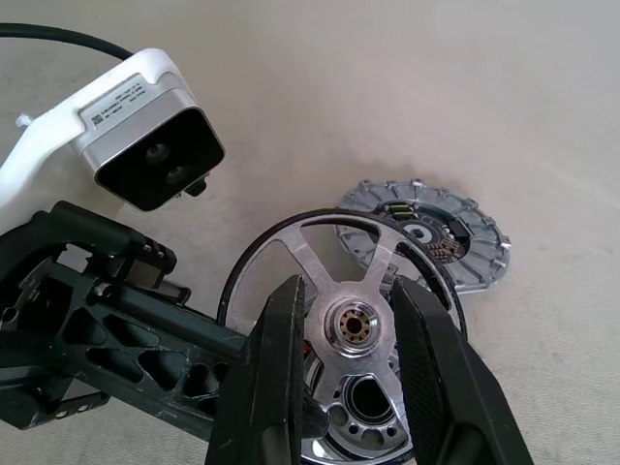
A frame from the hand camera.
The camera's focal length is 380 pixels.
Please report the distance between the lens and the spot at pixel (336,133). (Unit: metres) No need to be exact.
Around 0.28 m.

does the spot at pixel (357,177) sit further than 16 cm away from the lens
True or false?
True

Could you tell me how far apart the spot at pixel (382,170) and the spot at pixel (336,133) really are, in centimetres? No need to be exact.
Around 5 cm, point to point.

